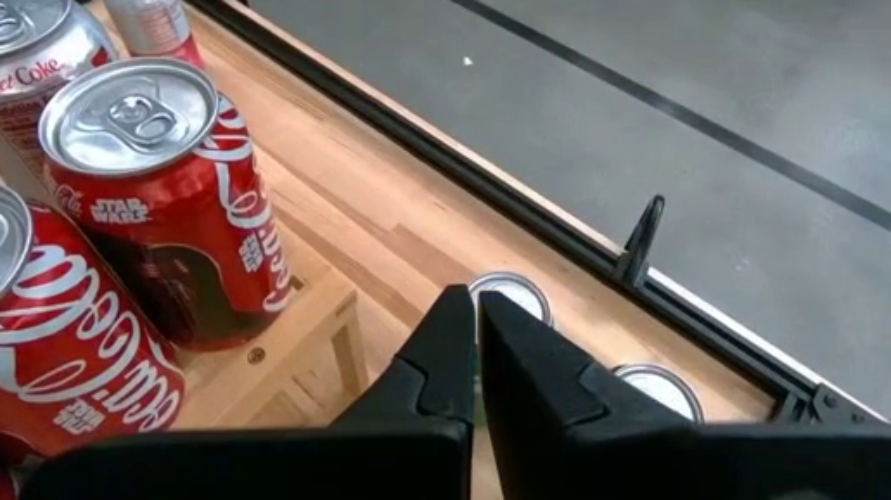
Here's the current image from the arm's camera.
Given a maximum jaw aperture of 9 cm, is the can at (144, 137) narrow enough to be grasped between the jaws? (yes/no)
yes

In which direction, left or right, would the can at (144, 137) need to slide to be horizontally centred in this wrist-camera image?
right

